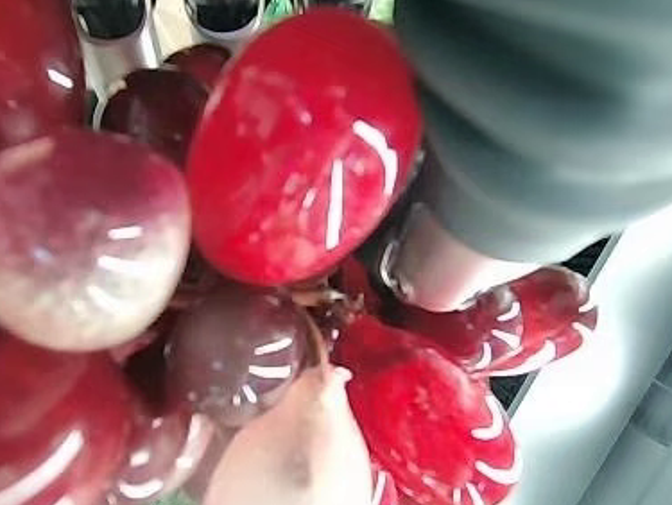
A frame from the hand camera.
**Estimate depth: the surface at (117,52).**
11 cm

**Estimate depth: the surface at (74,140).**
6 cm

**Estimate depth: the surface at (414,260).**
9 cm

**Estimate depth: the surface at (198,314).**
8 cm

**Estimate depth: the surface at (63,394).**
7 cm

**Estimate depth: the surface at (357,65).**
7 cm

